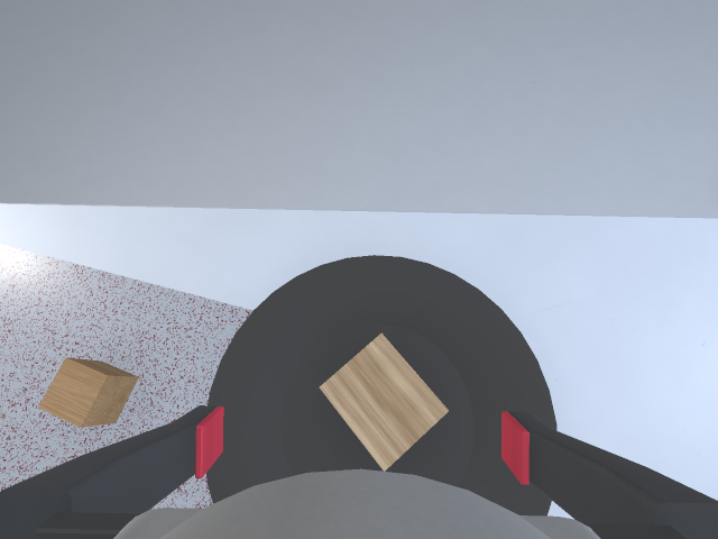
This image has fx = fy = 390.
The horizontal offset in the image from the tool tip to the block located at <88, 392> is 7.4 inches to the left.
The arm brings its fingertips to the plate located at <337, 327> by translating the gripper 0.8 inches to the left, 0.6 inches up and 6.3 inches forward.
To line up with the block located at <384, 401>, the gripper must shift right.
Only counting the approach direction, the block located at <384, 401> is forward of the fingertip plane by 4.6 inches.
